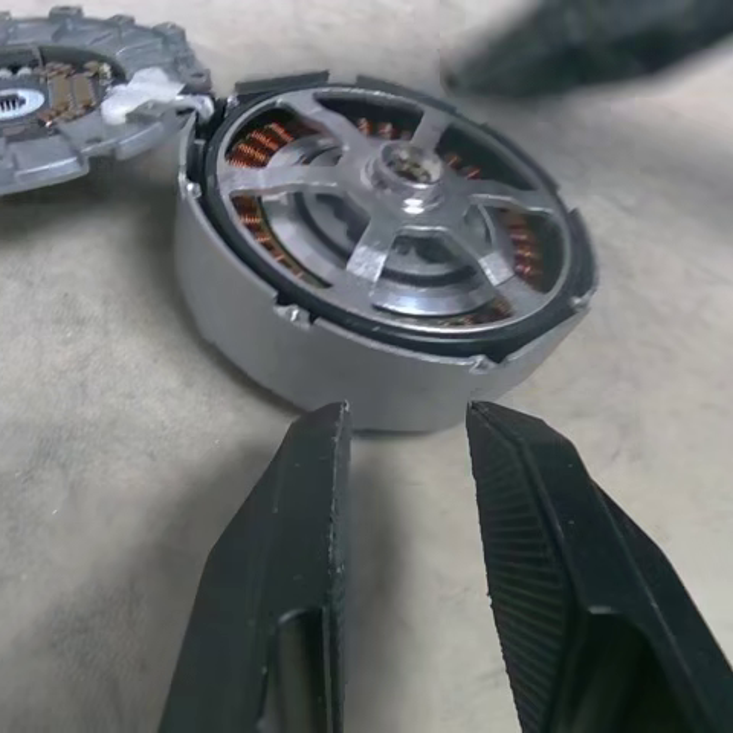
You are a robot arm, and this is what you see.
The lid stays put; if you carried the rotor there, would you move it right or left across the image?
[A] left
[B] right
A
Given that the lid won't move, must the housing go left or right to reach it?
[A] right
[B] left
B
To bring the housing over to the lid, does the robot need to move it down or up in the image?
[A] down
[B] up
B
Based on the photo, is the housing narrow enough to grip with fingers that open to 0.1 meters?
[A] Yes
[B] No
A
